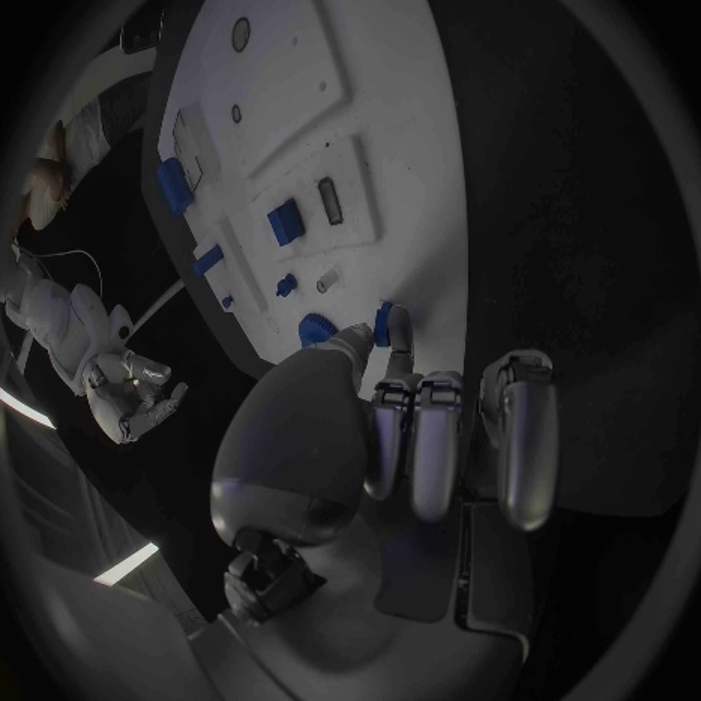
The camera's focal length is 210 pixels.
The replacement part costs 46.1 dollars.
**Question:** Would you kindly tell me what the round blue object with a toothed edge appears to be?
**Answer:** It appears to be a blue gear.

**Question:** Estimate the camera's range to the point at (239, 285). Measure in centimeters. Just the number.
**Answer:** 22.7

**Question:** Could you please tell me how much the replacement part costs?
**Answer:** 46.1 dollars

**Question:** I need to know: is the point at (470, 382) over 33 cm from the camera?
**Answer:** No

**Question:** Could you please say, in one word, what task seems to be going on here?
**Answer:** Assembly

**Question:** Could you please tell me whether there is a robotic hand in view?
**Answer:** Yes, there is a robotic hand in view.

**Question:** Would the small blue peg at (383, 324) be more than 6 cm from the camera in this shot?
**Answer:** Yes

